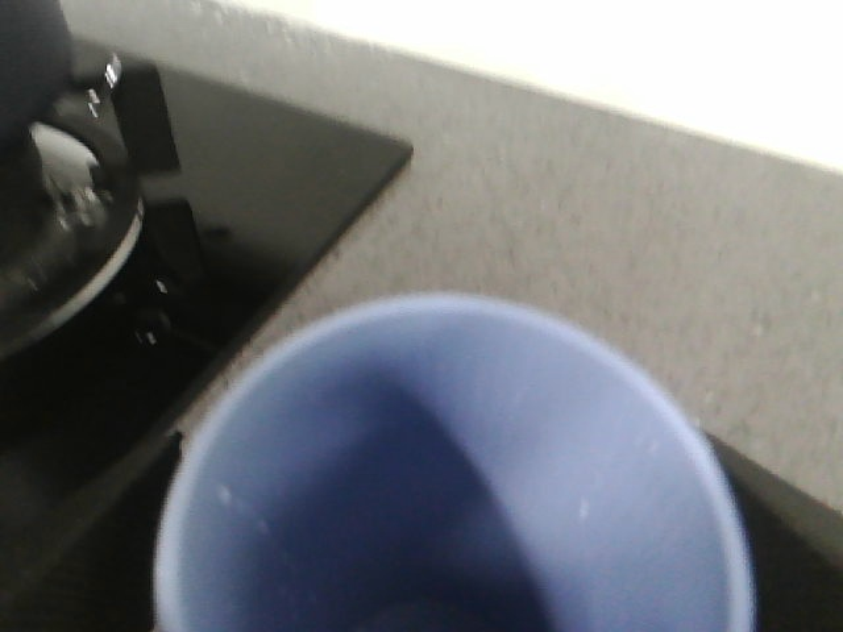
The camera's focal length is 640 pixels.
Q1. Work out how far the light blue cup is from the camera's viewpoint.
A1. The light blue cup is at a depth of 4.6 in.

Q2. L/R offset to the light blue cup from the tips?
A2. For the fingers to line up with the light blue cup, the hand should shift 0.2 in to the right.

